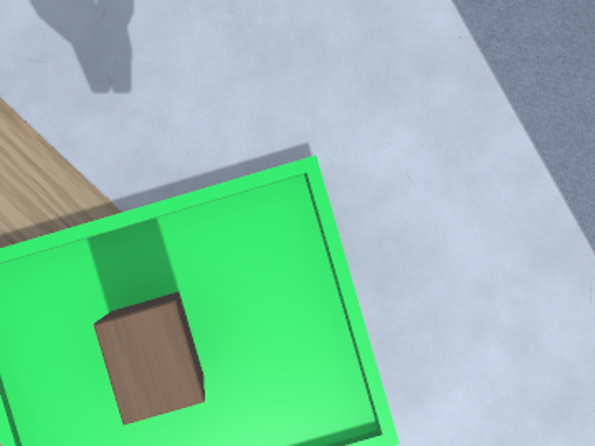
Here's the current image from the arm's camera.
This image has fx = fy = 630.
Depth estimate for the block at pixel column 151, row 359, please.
26.1 centimeters
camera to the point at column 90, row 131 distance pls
32.1 centimeters
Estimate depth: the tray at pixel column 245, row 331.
32.6 centimeters
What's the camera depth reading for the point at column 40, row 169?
31.5 centimeters
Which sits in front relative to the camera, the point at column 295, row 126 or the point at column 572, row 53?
The point at column 295, row 126
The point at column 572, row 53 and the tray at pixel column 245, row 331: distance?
122.2 centimeters
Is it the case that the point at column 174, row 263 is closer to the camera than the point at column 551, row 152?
Yes
